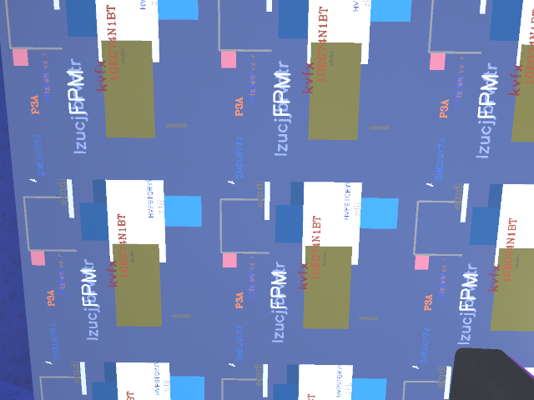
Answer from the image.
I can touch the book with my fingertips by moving 0.4 inches right, 1.0 inches up and 2.6 inches forward.
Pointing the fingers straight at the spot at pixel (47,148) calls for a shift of 2.7 inches left and 1.7 inches up.
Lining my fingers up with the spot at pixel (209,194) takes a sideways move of 0.4 inches left.
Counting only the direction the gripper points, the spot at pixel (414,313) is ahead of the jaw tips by 2.6 inches.
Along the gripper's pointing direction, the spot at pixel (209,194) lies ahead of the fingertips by 2.6 inches.
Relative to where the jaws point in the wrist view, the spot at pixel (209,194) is 1.0 inches up.
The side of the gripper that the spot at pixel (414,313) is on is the right.
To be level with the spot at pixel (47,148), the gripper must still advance 2.6 inches.
